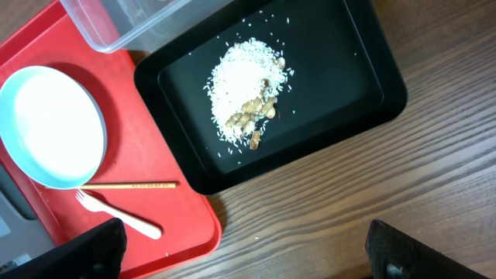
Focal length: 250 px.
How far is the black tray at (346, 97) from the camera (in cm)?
27.7
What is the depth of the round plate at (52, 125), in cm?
38.6
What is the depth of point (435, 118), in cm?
28.6
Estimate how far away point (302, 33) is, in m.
0.291
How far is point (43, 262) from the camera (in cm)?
6.1
